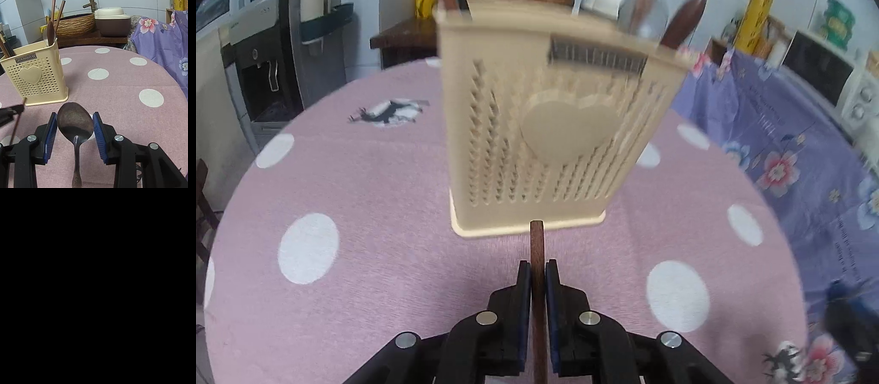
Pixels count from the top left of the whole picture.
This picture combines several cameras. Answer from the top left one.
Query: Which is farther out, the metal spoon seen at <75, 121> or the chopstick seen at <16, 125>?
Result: the chopstick
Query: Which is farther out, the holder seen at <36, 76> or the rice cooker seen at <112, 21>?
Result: the rice cooker
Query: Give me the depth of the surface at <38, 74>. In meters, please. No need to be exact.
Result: 0.25 meters
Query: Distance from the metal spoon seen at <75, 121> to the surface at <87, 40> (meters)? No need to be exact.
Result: 0.72 meters
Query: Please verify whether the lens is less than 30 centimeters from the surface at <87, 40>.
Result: no
